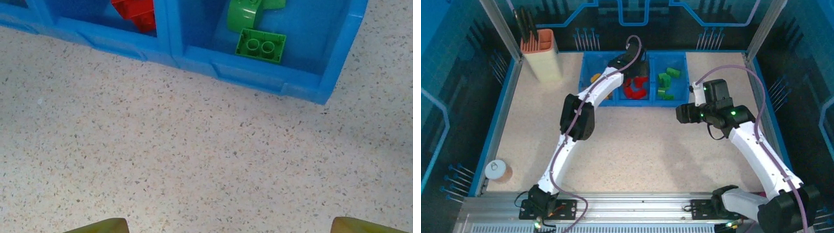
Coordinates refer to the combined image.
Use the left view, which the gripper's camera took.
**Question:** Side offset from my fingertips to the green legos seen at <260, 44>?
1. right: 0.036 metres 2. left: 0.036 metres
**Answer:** 1

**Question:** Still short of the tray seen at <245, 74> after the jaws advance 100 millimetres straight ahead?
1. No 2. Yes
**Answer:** 2

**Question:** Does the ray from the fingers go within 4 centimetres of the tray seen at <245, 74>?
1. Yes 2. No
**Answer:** 1

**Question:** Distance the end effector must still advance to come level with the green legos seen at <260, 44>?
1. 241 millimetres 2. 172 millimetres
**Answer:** 1

